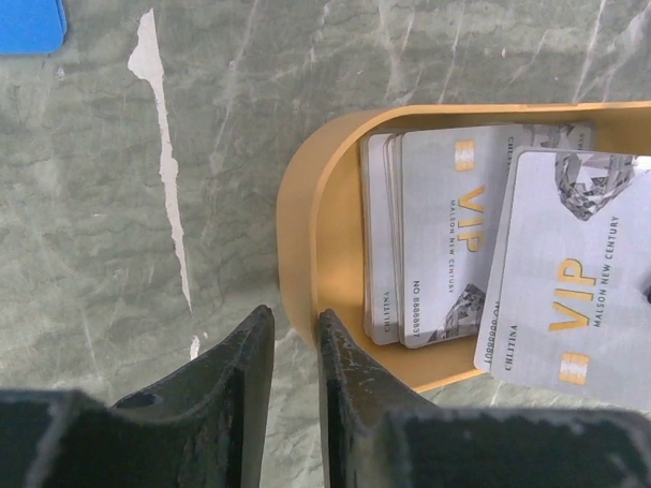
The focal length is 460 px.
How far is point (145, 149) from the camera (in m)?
0.15
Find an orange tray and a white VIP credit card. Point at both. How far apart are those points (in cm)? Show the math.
Orange tray: pixel (641, 128), depth ≈ 20.9 cm
White VIP credit card: pixel (604, 206), depth ≈ 15.3 cm
Gap in the image plane ≈ 6.8 cm
Depth gap = 20.9 − 15.3 = 5.6 cm
Total distance = √(gap in the image plane² + depth gap²) = √(6.8² + 5.6²) = 8.8 cm
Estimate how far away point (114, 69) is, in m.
0.15
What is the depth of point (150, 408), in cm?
6.9
